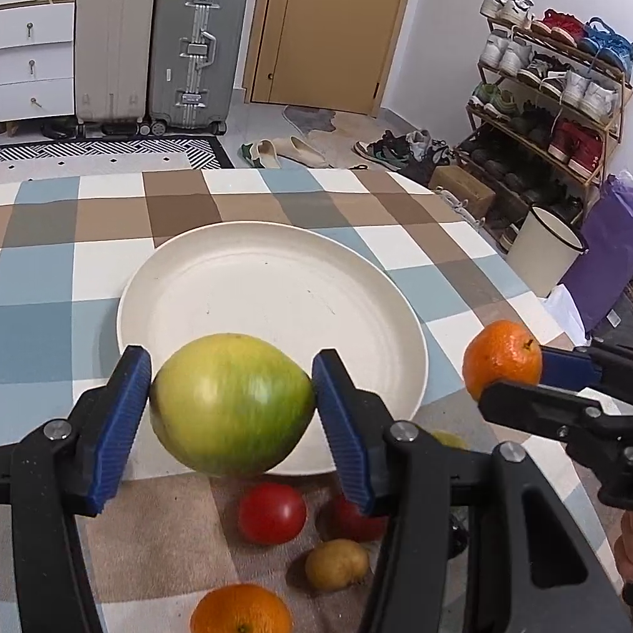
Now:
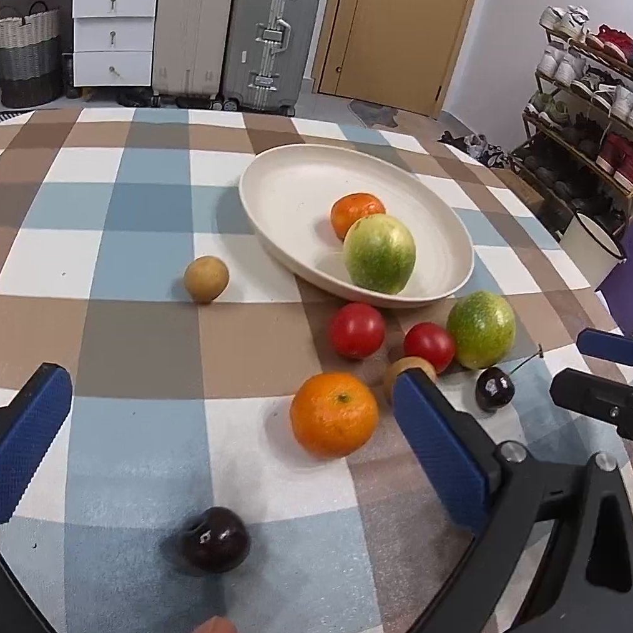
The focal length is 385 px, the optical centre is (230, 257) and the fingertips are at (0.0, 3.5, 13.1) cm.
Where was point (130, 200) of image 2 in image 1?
[5, 330]
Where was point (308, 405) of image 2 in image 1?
out of view
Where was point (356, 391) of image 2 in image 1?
[261, 614]
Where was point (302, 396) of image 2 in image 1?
[197, 622]
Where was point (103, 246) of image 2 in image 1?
out of view
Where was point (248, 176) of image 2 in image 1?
[134, 288]
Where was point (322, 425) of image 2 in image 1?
out of view
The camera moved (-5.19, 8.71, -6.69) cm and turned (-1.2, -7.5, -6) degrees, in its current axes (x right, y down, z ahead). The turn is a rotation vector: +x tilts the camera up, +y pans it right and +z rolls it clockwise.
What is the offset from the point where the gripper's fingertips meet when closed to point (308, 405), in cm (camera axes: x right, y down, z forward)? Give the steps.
Same point in image 1: out of view, so can't triangulate
Estimated depth ≈ 17.6 cm
Right of the camera ≈ 3.8 cm
Down from the camera ≈ 7.3 cm
From the fingertips = (right, down, depth) − fingertips = (3.8, 7.3, 17.6) − (0.0, 3.5, 13.1) = (3.8, 3.8, 4.5) cm
Between the fingers? no
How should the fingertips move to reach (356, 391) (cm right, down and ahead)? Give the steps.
Same point in image 1: (261, 614)
Lens distortion: too large to triangulate
Estimated depth ≈ 17.8 cm
Right of the camera ≈ 6.3 cm
Down from the camera ≈ 6.7 cm
From the fingertips = (right, down, depth) − fingertips = (6.3, 6.7, 17.8) − (0.0, 3.5, 13.1) = (6.3, 3.2, 4.7) cm
Between the fingers? no
